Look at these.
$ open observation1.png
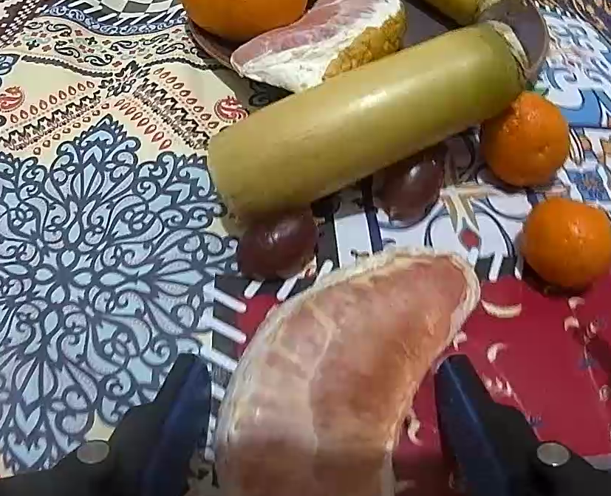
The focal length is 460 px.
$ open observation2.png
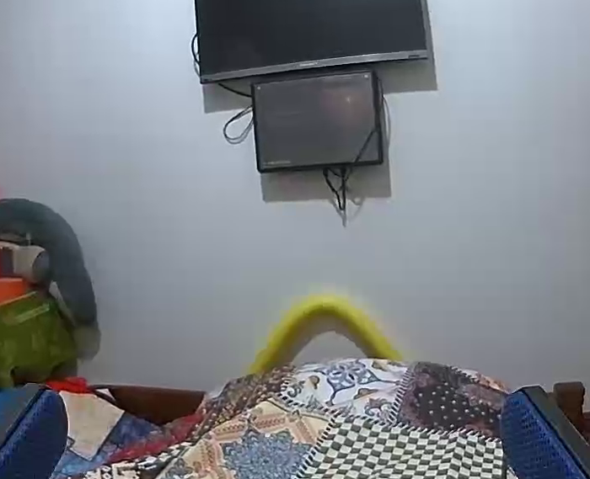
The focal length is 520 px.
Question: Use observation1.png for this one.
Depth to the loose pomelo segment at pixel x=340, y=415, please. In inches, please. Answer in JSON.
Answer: {"result_in": 3.9}

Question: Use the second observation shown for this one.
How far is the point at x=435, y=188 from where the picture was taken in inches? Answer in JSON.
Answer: {"result_in": 62.1}

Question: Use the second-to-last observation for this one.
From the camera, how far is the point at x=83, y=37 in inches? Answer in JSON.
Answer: {"result_in": 8.0}

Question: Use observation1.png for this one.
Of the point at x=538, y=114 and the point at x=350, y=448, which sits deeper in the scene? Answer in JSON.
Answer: {"result": "point at x=538, y=114"}

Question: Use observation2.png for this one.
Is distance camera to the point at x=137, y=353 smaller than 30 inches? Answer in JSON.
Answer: {"result": false}

